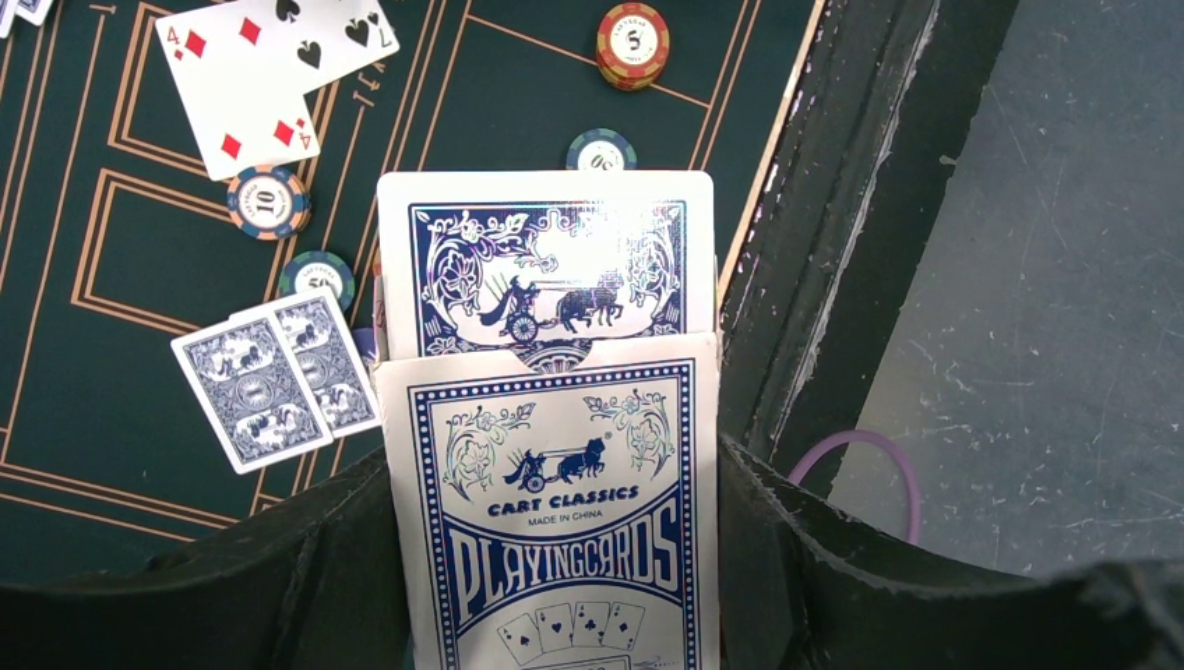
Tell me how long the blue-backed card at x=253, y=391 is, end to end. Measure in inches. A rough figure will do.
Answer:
The actual length of the blue-backed card at x=253, y=391 is close to 3 in.
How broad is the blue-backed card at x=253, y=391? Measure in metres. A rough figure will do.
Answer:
From the image, the width of the blue-backed card at x=253, y=391 is estimated at 0.06 m.
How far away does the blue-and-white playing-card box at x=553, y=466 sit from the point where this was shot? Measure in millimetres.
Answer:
The blue-and-white playing-card box at x=553, y=466 lies at roughly 114 mm from the camera.
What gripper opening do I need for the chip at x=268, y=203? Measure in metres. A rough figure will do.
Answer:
Measured across, the chip at x=268, y=203 comes to 0.04 m.
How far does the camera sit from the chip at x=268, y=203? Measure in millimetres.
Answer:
The chip at x=268, y=203 sits 323 mm from the camera.
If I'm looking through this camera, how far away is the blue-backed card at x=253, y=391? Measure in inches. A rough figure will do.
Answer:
From the viewpoint of this photo, the blue-backed card at x=253, y=391 is 14 in away.
